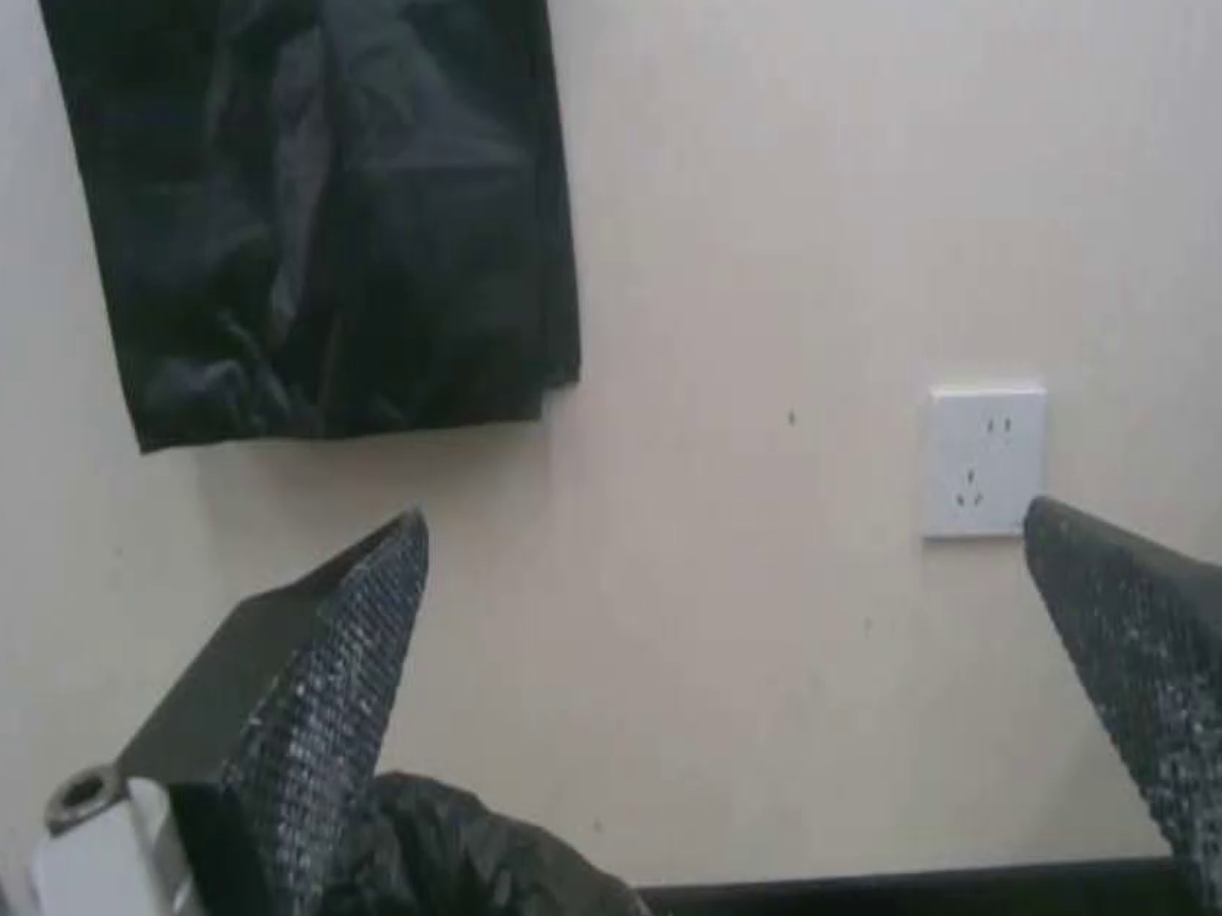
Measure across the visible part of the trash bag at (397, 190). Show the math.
Real size: about 31.0 cm
Edge pixels: (90, 220), (564, 175)
Size in the image = sqrt((564 - 90)^2 + (220 - 175)^2) = 476 px
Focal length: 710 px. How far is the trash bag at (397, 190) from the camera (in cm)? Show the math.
Distance = focal length * real size / size in the image = 710 * 31.0 / 476 = 46.2 cm
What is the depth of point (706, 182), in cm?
51.7
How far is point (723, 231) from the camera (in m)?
0.526
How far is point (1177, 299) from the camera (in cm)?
54.0
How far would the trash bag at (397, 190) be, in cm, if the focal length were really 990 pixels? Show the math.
Distance = focal length * real size / size in the image = 990 * 31.0 / 476 = 64.5 cm
